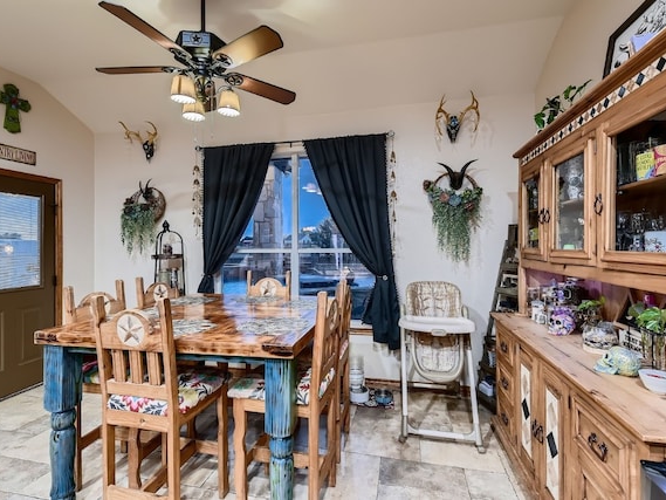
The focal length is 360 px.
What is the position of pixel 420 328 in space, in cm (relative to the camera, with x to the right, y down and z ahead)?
(65, 58, 269)

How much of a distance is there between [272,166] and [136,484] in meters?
3.07

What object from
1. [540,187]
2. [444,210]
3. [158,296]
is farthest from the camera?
[444,210]

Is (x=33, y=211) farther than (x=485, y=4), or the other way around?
(x=33, y=211)

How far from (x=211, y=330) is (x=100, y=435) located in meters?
1.07

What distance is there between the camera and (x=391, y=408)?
3182 millimetres

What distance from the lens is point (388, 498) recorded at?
2.04 metres

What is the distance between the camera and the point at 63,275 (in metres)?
3.90

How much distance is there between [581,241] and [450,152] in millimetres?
1879

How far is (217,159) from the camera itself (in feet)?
12.9

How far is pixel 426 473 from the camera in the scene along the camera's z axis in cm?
227

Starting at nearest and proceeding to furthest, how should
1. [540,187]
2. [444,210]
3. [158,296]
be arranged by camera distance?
[540,187] < [158,296] < [444,210]

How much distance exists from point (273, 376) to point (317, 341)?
10.4 inches

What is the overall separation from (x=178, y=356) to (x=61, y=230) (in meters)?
3.13

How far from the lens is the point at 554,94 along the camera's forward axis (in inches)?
116

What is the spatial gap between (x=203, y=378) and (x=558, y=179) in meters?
2.33

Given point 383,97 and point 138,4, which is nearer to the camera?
point 138,4

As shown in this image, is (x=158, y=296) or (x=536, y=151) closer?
(x=536, y=151)

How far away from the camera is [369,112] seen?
3.67 meters

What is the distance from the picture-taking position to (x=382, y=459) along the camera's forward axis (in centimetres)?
242

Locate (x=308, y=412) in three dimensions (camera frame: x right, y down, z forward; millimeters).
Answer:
(-128, 833, 1843)

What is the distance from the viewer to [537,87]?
327cm

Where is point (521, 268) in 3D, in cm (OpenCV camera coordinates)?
(138, 14, 271)
